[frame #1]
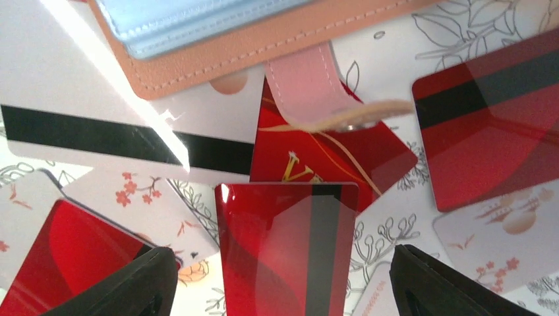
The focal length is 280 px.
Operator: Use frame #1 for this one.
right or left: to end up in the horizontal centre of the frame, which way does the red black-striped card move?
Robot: left
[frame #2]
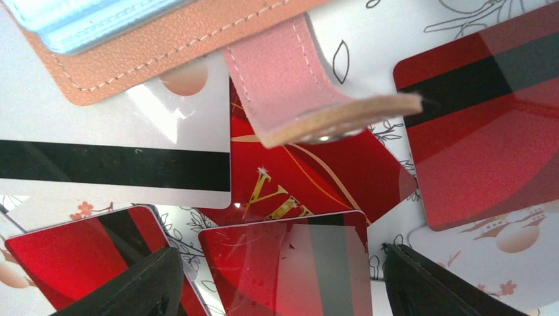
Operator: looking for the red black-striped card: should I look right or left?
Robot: right
